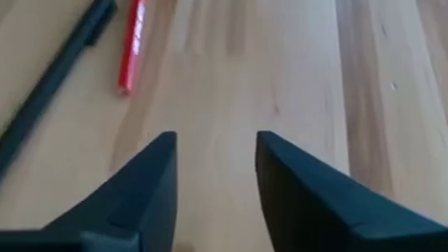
The lateral offset of the slim matte black pen near (37,104) from the gripper fingertips is eight centimetres to the left.
